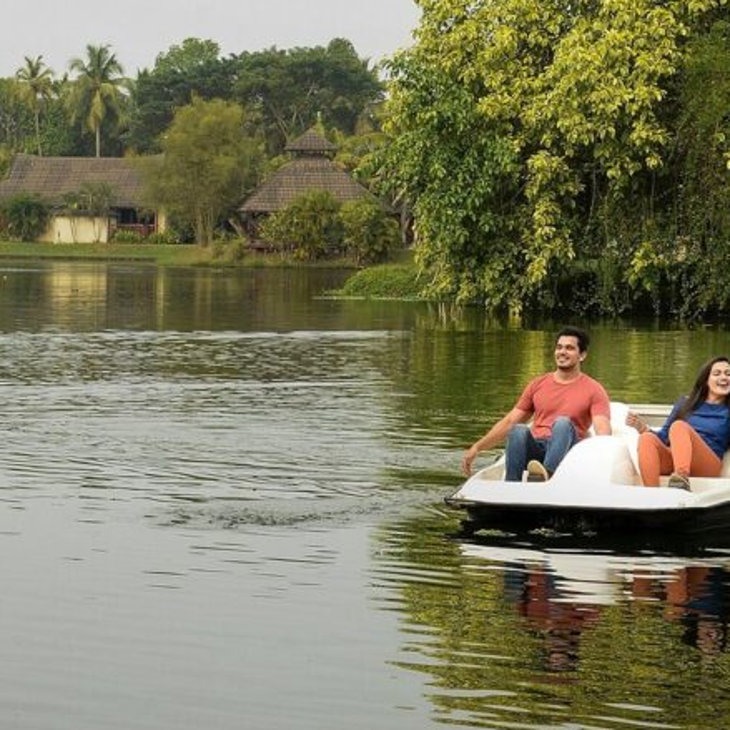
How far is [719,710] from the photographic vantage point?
27.5 feet

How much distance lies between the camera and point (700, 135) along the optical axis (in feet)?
133

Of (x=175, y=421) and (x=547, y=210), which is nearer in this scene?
(x=175, y=421)

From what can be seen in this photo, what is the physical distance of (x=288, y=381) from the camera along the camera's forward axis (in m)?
27.2

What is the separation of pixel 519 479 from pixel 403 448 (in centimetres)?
528

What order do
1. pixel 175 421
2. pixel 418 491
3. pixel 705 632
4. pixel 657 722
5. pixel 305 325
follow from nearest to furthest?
pixel 657 722 → pixel 705 632 → pixel 418 491 → pixel 175 421 → pixel 305 325

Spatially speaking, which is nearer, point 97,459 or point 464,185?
point 97,459

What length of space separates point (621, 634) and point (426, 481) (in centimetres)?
645

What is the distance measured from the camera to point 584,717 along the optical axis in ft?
26.9

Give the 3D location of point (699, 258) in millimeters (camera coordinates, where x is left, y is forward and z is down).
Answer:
(-7389, 42517, -2354)

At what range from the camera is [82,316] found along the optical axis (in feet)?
150

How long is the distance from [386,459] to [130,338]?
2009 cm

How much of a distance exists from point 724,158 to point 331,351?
11.4 meters

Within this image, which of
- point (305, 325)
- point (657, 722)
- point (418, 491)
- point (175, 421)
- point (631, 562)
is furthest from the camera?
point (305, 325)

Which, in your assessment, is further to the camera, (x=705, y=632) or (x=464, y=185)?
(x=464, y=185)

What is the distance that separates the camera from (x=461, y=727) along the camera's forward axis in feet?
26.3

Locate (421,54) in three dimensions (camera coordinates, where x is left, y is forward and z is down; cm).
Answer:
(-134, 4542, -737)

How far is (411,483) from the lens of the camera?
53.4ft

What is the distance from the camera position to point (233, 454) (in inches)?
713

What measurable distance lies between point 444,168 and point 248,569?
3296cm

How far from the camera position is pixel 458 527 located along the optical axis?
13.8 meters

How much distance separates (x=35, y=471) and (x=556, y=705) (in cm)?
920

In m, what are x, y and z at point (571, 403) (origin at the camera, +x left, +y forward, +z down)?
(-1.50, 14.04, 0.28)
